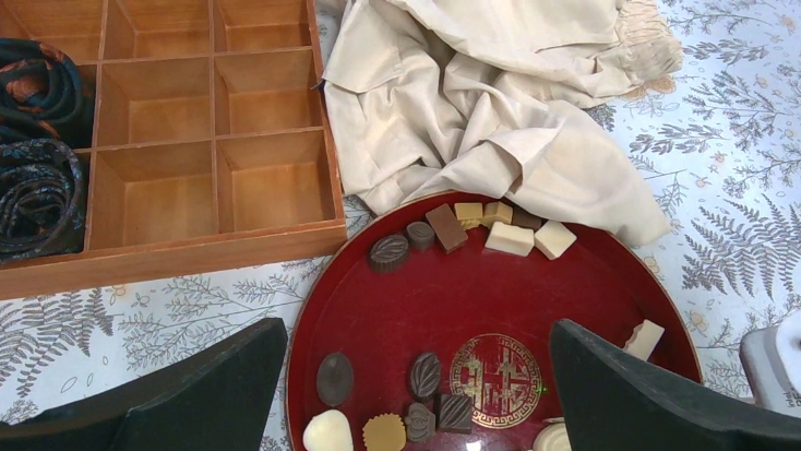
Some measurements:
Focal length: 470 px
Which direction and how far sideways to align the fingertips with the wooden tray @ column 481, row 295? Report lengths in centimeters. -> right by 4.7
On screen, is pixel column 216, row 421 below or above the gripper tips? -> Below.
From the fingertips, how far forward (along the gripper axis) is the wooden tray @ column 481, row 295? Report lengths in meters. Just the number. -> 0.141
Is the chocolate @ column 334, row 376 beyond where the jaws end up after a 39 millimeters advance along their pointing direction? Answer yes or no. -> Yes.
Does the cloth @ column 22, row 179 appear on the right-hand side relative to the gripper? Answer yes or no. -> No.
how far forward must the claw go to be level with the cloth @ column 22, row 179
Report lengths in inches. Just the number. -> 7.0
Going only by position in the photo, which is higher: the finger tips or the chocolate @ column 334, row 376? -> The finger tips.
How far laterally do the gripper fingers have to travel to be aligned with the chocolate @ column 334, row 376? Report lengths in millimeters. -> left by 60
